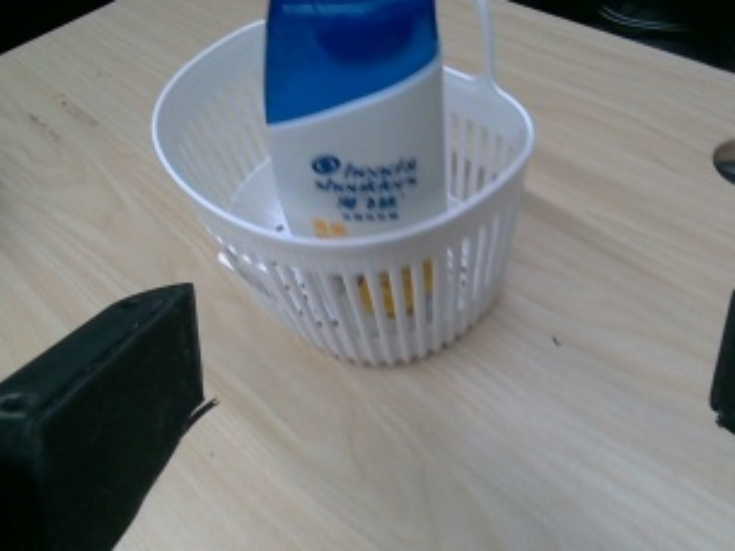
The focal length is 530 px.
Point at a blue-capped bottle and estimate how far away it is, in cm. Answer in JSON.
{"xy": [351, 37], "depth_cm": 14.5}
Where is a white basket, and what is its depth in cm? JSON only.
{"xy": [380, 296], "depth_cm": 19.4}
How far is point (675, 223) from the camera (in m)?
0.286
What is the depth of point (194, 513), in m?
0.217
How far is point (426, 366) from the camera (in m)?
0.248
